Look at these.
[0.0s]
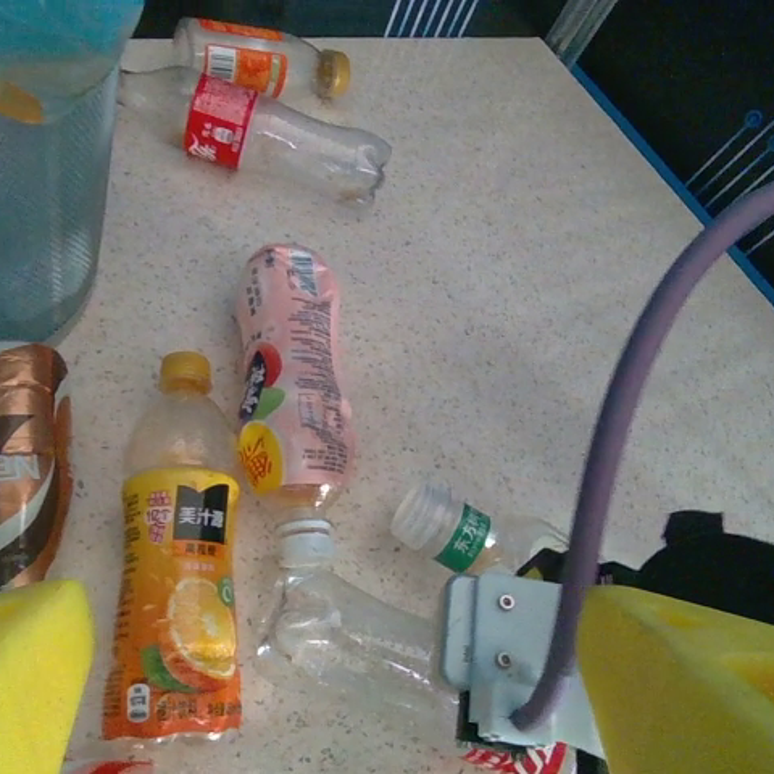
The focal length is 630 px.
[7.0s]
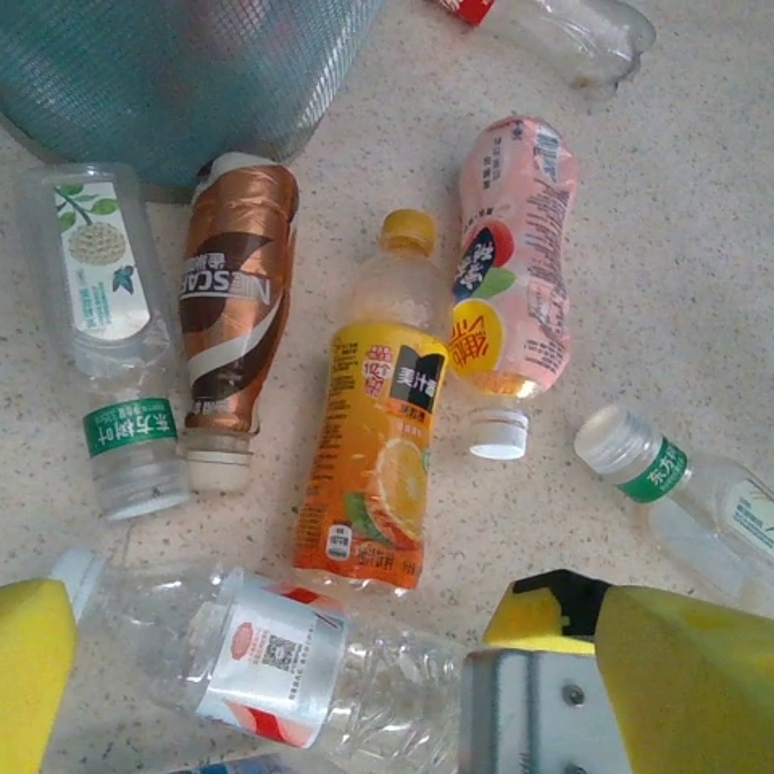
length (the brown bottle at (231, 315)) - 16.2 centimeters.
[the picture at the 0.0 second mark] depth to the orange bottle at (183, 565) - 29.9 centimeters.
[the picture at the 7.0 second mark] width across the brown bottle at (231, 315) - 5.0 centimeters.
